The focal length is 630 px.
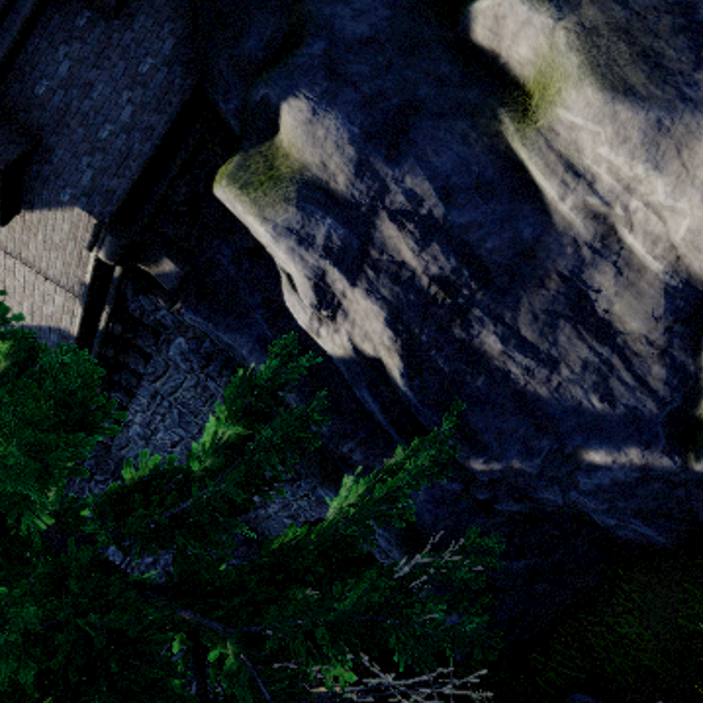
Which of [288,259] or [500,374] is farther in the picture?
[288,259]

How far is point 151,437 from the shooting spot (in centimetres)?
1615

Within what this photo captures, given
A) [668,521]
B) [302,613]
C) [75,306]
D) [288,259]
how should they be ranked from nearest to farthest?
[302,613] < [668,521] < [288,259] < [75,306]

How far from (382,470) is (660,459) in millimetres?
2959

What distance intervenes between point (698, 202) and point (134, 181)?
7480 millimetres

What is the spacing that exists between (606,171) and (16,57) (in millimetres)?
8019

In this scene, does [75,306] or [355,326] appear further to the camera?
[75,306]

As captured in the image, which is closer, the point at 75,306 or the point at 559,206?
the point at 559,206

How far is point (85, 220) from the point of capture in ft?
31.7

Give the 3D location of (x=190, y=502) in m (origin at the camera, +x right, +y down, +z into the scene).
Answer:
(-1.33, 1.28, 5.38)

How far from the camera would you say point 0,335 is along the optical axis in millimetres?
5691

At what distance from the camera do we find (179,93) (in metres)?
9.22

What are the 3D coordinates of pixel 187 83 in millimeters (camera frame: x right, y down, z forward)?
(-2291, -3791, 9203)

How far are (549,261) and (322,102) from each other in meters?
3.24

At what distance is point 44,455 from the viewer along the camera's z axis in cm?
491

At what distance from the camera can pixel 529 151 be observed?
21.5ft

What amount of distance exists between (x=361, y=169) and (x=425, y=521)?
5237 mm

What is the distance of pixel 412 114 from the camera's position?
281 inches

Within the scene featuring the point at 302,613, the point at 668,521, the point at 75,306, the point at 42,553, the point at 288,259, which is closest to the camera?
the point at 302,613

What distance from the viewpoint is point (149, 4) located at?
898 centimetres

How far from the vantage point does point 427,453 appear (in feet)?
20.6

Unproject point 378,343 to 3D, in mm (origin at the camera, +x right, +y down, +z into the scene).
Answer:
(357, -85, 7559)

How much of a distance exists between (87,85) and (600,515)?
8.92m
